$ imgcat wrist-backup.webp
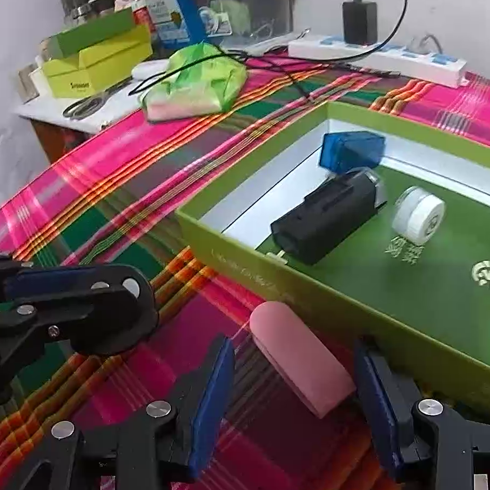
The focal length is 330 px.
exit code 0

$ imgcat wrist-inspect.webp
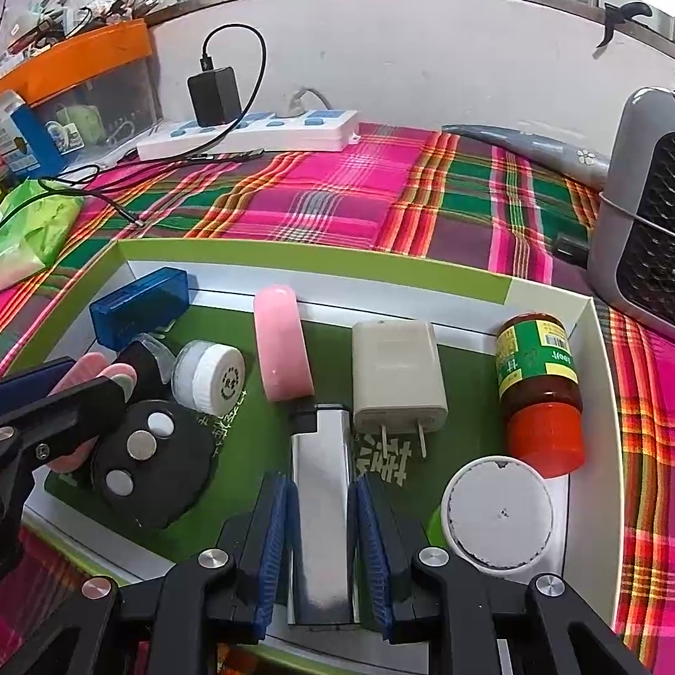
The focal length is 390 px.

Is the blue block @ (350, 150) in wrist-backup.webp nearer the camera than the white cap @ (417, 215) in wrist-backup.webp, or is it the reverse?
The white cap.
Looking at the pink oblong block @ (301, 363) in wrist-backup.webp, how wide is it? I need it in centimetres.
1.9 centimeters.
